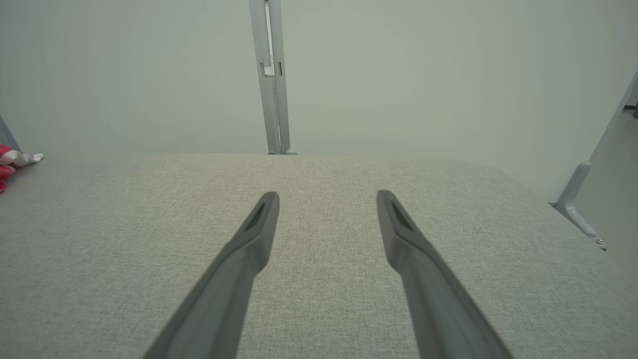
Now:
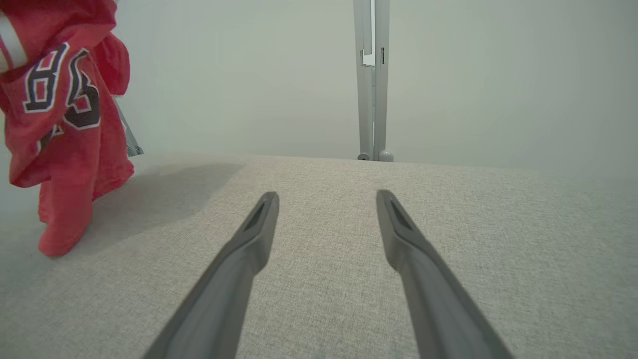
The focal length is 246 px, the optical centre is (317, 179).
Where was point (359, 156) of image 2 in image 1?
[268, 155]
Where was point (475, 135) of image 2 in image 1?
[356, 135]
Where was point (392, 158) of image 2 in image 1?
[296, 156]
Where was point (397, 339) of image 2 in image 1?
hidden
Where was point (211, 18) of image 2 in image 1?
[111, 21]
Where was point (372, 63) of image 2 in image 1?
[272, 73]
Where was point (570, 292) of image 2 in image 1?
[368, 218]
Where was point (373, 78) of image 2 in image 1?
[274, 86]
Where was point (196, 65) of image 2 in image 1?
[95, 66]
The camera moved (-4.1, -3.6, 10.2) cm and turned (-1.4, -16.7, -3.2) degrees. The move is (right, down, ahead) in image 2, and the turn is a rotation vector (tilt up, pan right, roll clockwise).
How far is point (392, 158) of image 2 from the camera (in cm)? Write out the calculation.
Same point in image 1: (296, 156)
Lens distortion: small
With the camera's turn undone = (296, 156) rotated by (1.4, 16.7, 3.2) degrees = (370, 150)
Disparity in x = 370 - 392 = -22 px
Pixels from centre = 370 - 317 = 53 px
Depth = (focal length * move right - pixels from centre * move ahead) / disparity = (246 * (-4.1) - 53 * 10.2) / (-22) = (-1008.6 - 540.6) / (-22) = -1549.2 / (-22) = 70.4 cm
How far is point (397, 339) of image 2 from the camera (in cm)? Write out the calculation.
Same point in image 1: hidden, so can't triangulate
Depth by eye: about 15.7 cm
